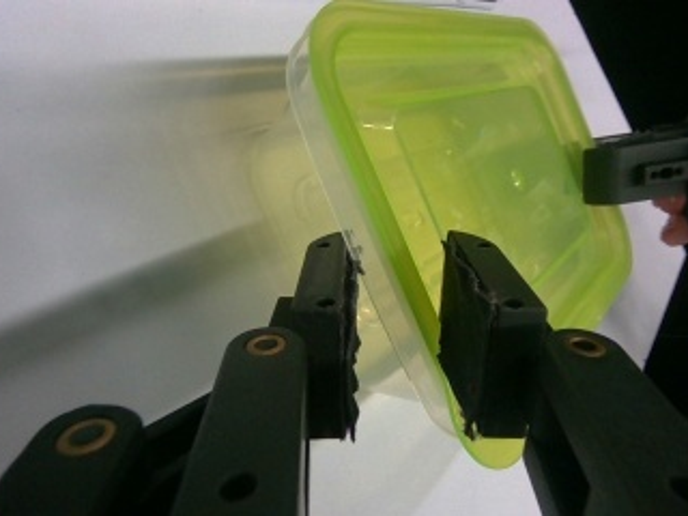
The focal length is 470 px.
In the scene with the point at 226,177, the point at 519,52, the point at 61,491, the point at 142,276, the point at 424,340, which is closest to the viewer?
the point at 61,491

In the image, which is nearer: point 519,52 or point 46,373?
point 46,373

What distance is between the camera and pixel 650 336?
0.314m

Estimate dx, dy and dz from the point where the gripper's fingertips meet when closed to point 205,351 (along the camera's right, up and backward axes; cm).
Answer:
(-4.7, -1.6, -0.6)

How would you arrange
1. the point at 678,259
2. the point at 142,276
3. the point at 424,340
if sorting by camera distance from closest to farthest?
the point at 424,340, the point at 142,276, the point at 678,259

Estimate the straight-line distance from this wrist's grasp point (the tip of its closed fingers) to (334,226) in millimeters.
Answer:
53

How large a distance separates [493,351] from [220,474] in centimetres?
4.5

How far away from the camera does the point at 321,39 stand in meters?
0.092

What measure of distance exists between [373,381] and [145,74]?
11.4 cm

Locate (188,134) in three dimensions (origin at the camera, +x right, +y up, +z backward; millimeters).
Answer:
(-45, 35, -135)

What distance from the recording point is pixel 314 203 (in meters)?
0.157

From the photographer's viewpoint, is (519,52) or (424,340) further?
(519,52)

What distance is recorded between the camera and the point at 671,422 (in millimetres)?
55

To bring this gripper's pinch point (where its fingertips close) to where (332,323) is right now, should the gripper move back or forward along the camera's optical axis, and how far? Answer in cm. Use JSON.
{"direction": "back", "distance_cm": 3.8}

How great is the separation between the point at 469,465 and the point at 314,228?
3.98 inches

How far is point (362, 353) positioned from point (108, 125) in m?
0.097

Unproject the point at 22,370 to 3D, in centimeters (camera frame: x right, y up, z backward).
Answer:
(-6.4, -2.3, -9.4)

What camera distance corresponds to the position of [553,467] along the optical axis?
66mm

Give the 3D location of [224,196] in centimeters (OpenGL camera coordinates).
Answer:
(-3.4, 1.8, -13.6)

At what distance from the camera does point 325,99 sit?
3.52 inches

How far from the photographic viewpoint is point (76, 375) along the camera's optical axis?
0.100 meters

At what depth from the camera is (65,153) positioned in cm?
11.2

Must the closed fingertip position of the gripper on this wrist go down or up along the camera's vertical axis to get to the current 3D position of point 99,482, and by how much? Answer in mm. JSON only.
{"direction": "down", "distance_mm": 17}

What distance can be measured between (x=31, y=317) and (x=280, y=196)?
0.246 ft

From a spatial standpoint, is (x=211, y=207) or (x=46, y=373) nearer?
(x=46, y=373)

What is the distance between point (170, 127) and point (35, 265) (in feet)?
0.171

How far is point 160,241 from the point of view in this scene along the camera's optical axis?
0.120 meters
